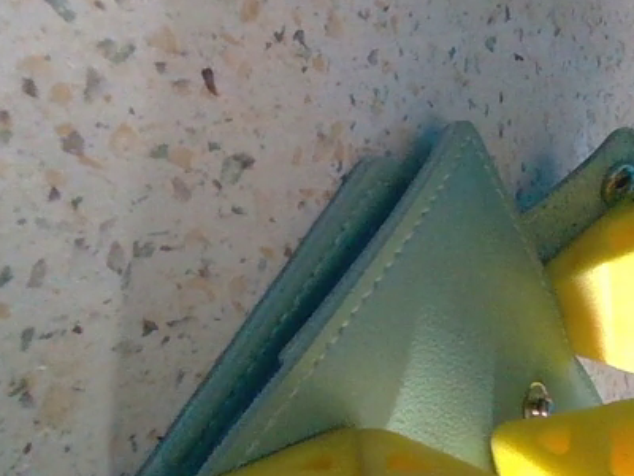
Question: Distance of pixel 313,23 from the lens? No need to be exact.
Answer: Approximately 9cm

Question: Not the pixel distance, the real one: how far is pixel 149,416 from pixel 541,102? No need to be exact.
Answer: Approximately 11cm

Question: Judging from the image, how far is pixel 547,151 from pixel 381,467? No need to be exact.
Answer: Approximately 10cm

Question: Does the gap between the lens and pixel 165,292 exceed 20cm? True or false?
Answer: False

Question: What's the range from the camera to pixel 381,467? No need to be exact.
Answer: Approximately 8cm

Question: Is it pixel 547,151 or pixel 149,416 that's closer to the camera?
Answer: Pixel 149,416

Question: How far would I have to move to get from pixel 278,211 to pixel 165,292 in a straight line? No need to be exact.
Answer: Approximately 2cm

